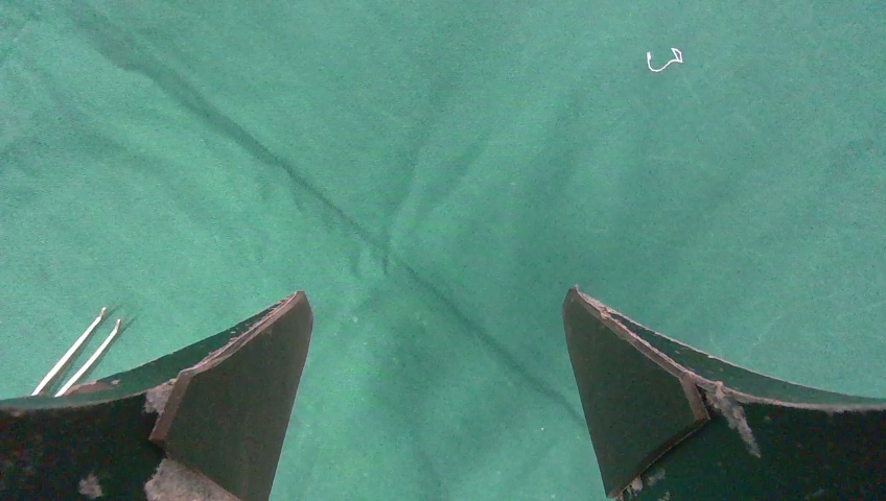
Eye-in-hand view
Which way to the tweezers from the tool tip, left or right?
Options: left | right
left
Given the gripper's current pointing direction, how far ahead of the fingertips is the tweezers? Answer in centimeters.
0.6 cm
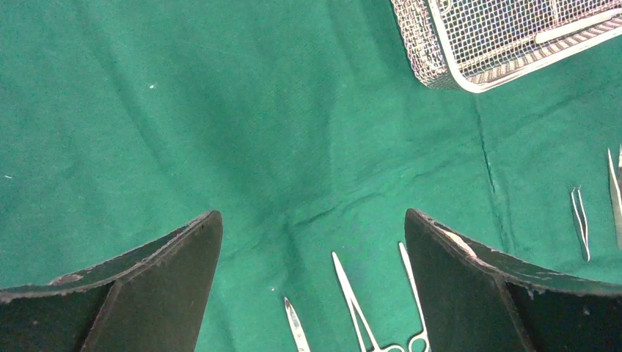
Which way to the tweezers at pixel <579, 216> from the tool tip, left or right?
Options: left | right
right
Given the gripper's current pointing direction, how far ahead of the fingertips is the tweezers at pixel <579, 216>?
Options: 2.7 cm | 11.7 cm | 5.6 cm
11.7 cm
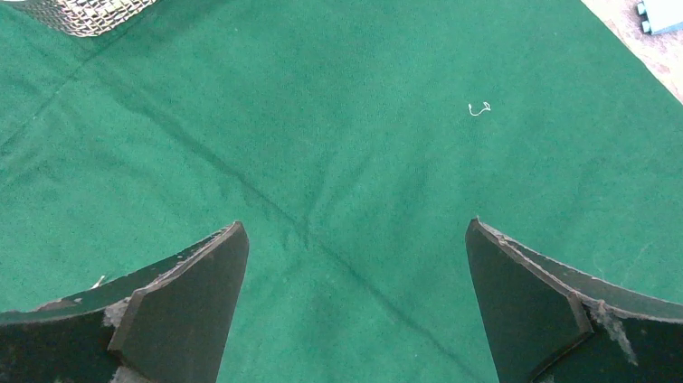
Which way to the blue block from the tool tip, left or right?
Options: left | right
right
Given the gripper's current pointing direction, how far ahead of the fingertips is the blue block?
Options: 34.3 cm | 10.9 cm | 23.4 cm | 16.0 cm
23.4 cm
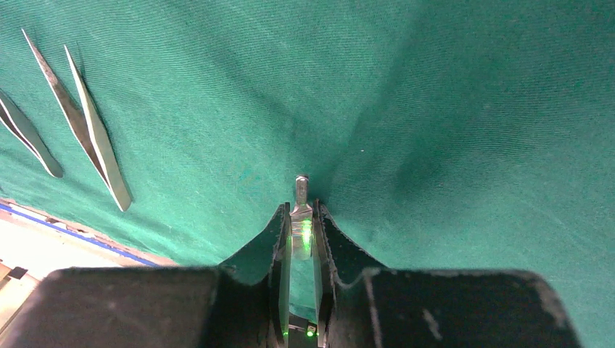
Which way to the tweezers at pixel <86, 125> from the tool tip, left or right?
Options: right | left
left
Given the gripper's current pointing direction, how far ahead of the fingertips is the tweezers at pixel <86, 125>?
Options: 15.2 cm | 30.1 cm | 3.9 cm | 7.7 cm
3.9 cm
